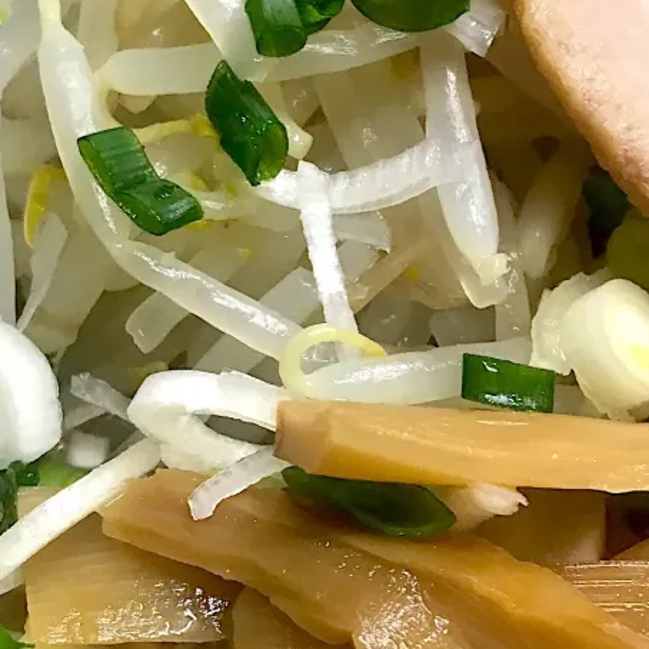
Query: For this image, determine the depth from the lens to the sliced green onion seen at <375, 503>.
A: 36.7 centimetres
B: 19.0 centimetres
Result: B
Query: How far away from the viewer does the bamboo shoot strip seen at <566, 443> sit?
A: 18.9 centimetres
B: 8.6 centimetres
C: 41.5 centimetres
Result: A
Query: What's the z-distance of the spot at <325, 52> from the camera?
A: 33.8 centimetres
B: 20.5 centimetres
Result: B
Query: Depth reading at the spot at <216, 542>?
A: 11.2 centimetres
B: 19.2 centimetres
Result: B
